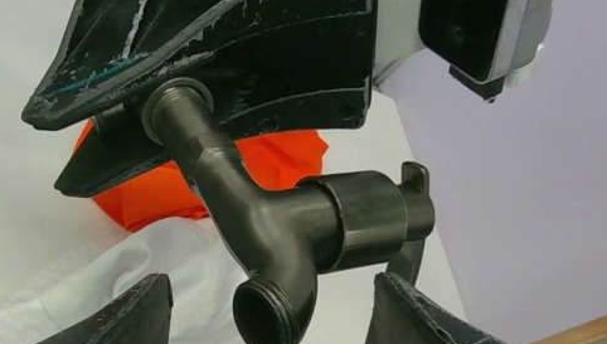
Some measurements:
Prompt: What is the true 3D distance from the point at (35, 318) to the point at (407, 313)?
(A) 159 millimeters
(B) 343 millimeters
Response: B

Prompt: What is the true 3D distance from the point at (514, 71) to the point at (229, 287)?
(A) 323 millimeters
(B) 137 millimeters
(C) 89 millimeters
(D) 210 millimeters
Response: A

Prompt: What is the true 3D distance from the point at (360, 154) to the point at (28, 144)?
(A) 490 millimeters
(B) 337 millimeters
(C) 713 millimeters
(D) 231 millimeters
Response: A

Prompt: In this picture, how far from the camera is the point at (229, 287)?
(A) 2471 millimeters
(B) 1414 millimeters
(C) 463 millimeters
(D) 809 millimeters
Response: C

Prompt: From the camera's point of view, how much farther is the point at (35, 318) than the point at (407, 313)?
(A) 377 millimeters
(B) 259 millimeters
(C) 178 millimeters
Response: B

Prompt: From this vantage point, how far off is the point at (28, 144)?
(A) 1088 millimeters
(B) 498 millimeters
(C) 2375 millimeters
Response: B

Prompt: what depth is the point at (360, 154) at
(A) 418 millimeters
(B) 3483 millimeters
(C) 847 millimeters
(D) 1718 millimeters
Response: C

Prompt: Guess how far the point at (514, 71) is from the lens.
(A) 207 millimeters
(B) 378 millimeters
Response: A

